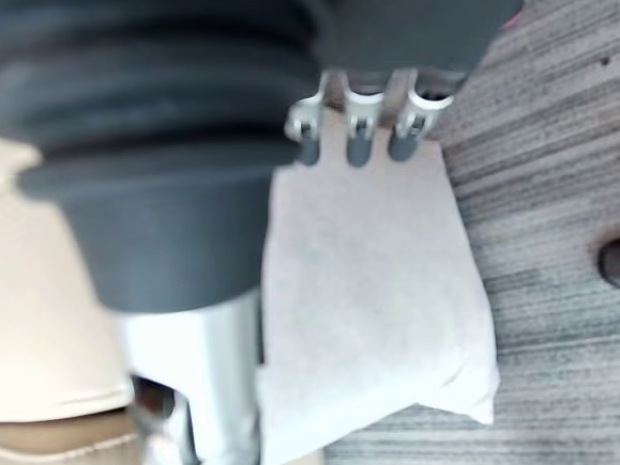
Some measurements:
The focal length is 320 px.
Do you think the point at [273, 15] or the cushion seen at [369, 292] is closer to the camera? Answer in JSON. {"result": "point at [273, 15]"}
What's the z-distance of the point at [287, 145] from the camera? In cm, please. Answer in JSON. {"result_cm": 4.9}
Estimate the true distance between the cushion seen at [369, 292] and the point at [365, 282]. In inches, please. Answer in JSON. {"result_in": 0.3}
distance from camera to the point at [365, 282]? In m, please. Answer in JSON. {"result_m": 0.242}
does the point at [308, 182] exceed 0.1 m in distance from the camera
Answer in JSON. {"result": true}
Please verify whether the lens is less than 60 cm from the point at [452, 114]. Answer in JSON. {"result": true}
